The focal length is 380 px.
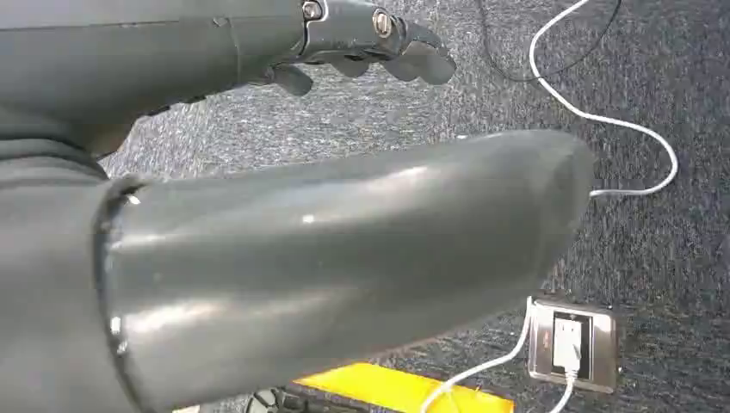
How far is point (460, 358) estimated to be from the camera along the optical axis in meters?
0.578

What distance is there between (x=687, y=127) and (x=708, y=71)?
108 millimetres

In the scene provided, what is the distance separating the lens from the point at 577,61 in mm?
677

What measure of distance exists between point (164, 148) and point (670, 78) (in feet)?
3.451

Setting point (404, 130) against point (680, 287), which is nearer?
point (680, 287)

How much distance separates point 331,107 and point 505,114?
354 millimetres

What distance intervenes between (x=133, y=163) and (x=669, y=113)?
112.9 centimetres

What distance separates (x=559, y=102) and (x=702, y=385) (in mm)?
466

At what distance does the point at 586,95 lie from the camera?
0.653 m

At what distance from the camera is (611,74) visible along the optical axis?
2.139 feet

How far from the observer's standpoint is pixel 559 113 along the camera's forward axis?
0.657 meters

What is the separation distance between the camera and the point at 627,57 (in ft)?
2.144

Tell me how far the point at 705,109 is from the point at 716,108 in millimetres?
14

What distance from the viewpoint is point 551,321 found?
55.6cm

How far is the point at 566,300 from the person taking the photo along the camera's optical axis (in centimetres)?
56.0

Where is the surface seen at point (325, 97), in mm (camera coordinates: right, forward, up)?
(-83, 818, 243)

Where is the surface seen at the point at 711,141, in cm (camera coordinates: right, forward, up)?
(53.8, 57.4, 10.4)

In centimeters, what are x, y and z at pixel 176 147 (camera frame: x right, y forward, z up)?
(-45.9, 90.9, 15.0)

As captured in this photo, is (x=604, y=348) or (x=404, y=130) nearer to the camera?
(x=604, y=348)

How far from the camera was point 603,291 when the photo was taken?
55.2cm
